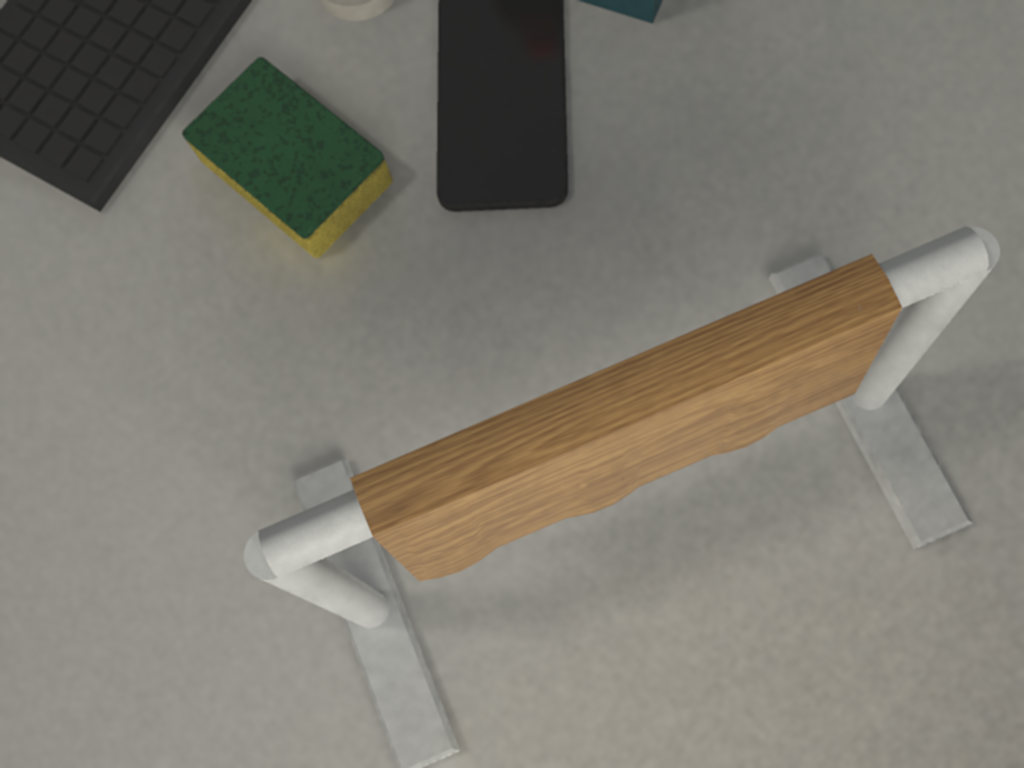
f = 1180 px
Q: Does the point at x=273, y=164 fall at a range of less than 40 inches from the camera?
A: yes
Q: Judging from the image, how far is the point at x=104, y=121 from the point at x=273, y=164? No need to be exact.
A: around 5 inches
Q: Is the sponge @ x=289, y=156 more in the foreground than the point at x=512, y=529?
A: no
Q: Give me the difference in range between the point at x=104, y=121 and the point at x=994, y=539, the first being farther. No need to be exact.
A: around 4 inches
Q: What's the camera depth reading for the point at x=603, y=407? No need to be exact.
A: around 16 inches
